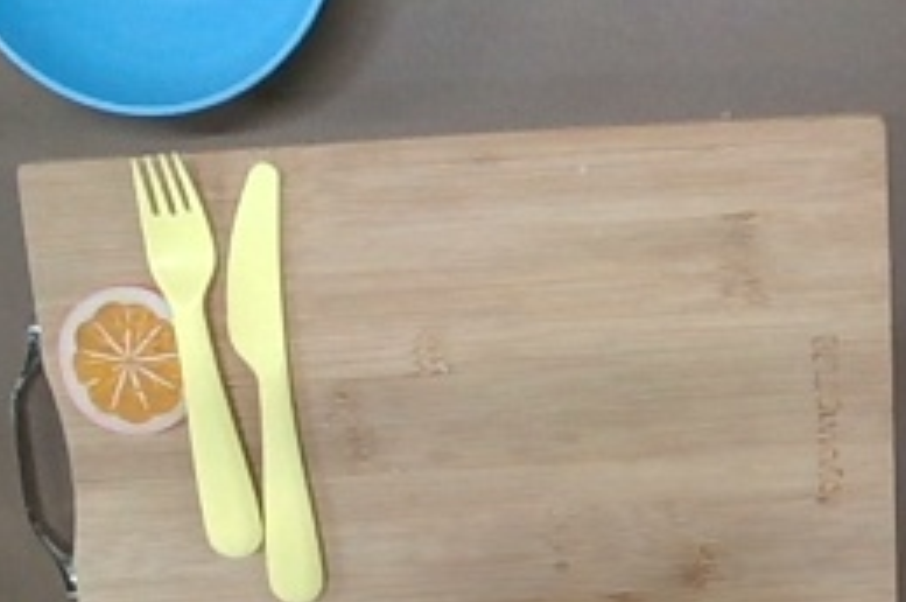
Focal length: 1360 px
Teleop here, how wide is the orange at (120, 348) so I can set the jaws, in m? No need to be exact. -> 0.05 m
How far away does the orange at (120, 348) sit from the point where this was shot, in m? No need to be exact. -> 0.52 m
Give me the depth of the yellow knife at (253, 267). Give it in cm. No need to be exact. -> 51 cm
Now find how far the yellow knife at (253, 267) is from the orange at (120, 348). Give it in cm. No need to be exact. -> 6 cm
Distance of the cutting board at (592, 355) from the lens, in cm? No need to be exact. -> 52 cm
